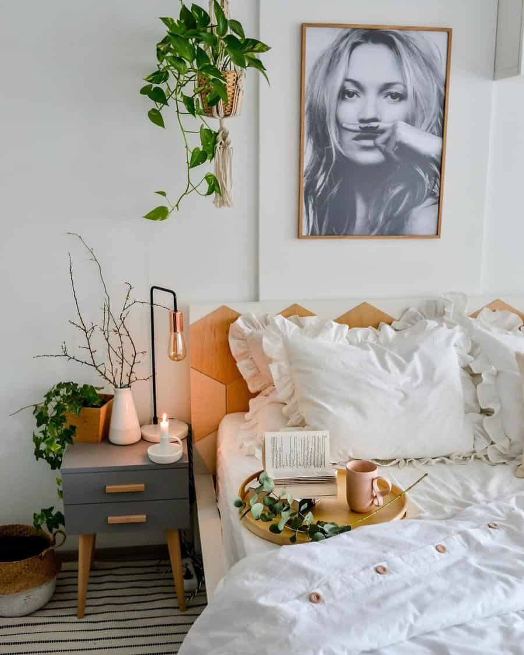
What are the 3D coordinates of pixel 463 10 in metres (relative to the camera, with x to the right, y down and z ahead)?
(0.73, -1.15, 2.40)

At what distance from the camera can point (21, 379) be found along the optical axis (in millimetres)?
2461

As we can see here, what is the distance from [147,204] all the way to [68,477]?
98 cm

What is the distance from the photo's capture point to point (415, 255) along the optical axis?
2.56m

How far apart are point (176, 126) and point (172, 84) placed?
14 centimetres

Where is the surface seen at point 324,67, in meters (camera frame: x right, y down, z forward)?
(0.22, -0.92, 2.35)

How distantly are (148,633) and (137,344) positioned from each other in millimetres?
999

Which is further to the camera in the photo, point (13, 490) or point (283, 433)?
point (13, 490)

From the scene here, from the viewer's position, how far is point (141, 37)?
228 cm

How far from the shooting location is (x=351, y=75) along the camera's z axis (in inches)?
93.3

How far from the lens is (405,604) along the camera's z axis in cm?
126

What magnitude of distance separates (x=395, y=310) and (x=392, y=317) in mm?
30

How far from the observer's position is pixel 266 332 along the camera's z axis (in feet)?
7.59

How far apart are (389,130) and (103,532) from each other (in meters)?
1.73

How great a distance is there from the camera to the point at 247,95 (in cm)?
237

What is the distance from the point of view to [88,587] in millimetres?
2457

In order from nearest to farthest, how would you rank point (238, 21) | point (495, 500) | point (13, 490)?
1. point (495, 500)
2. point (238, 21)
3. point (13, 490)

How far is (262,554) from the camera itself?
4.74 ft

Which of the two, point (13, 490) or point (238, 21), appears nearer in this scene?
point (238, 21)

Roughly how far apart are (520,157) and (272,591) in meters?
2.00

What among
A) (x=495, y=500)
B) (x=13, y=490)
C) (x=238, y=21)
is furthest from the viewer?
(x=13, y=490)

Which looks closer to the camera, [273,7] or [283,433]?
[283,433]

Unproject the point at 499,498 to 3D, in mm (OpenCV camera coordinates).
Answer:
(612, 441, 1711)
